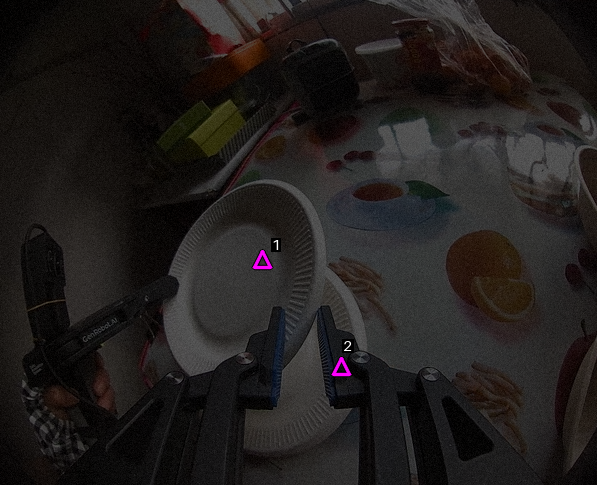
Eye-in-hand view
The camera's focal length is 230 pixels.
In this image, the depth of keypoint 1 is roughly 16.9 cm.
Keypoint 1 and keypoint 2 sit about 10.9 cm from each other.
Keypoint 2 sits 7.3 cm from the camera.
